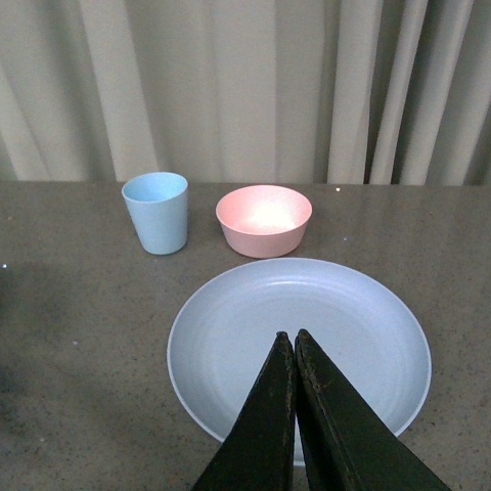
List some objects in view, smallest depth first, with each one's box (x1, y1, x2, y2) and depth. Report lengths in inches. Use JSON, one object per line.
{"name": "white plate", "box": [168, 258, 432, 441], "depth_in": 15.0}
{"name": "light blue cup", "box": [122, 172, 188, 255], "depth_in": 18.0}
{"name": "pink bowl", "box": [216, 185, 312, 259], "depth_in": 22.1}

